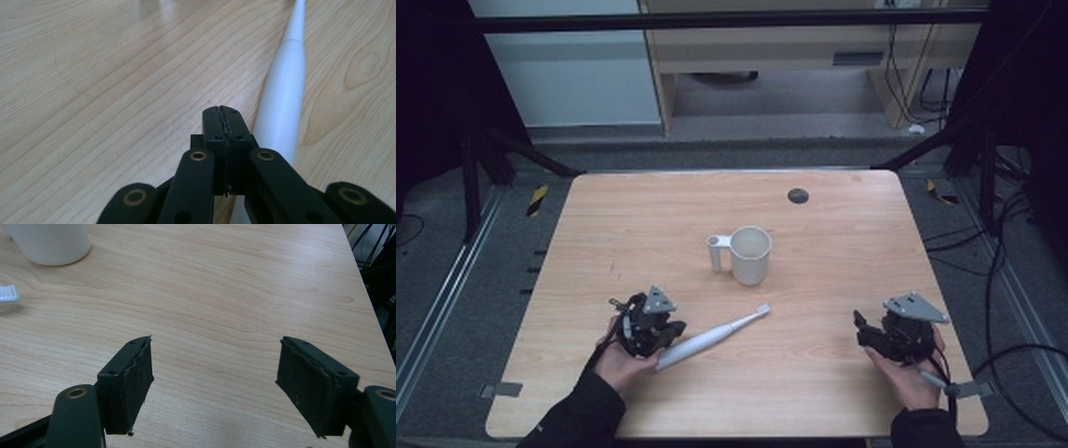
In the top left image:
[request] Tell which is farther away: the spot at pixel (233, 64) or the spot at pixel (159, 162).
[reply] The spot at pixel (233, 64) is further.
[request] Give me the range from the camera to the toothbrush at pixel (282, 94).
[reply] It's about 12.5 centimeters away.
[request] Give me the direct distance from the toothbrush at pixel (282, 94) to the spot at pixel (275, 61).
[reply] 3.1 centimeters or so.
